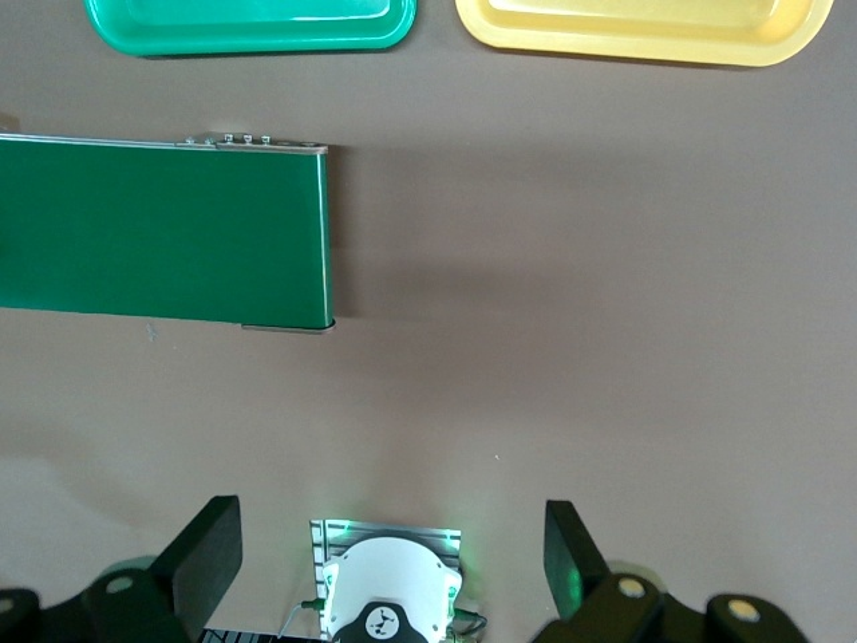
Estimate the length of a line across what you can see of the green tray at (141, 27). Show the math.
Real size ≈ 24.4 cm
Opposite edges: (95, 28), (410, 28)
Apparent size = 410 - 95 = 315 px
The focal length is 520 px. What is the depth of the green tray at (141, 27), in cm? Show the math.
Depth = focal length × real size / apparent size = 520 × 24.4 / 315 = 40.3 cm
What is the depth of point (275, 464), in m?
0.637
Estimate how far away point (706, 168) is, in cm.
44.2
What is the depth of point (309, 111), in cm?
44.2
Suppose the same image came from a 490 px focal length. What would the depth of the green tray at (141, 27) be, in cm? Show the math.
Depth = focal length × real size / apparent size = 490 × 24.4 / 315 = 38.0 cm
